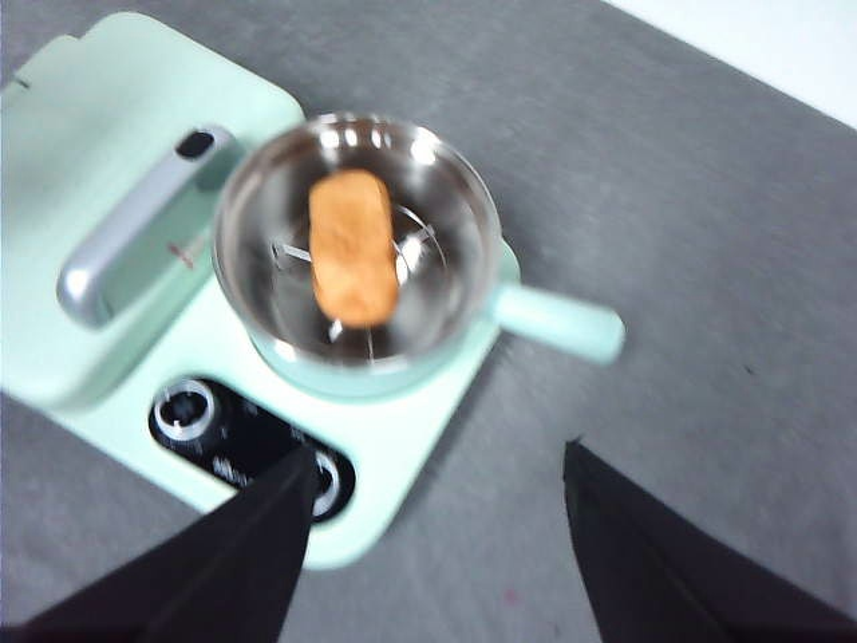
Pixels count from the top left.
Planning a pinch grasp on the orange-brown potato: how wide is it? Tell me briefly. The real width of the orange-brown potato is roughly 45 millimeters.
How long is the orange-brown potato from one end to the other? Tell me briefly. End to end, the orange-brown potato spans about 93 millimeters.
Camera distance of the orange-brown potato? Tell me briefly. The orange-brown potato has a depth from the camera of 331 millimeters.
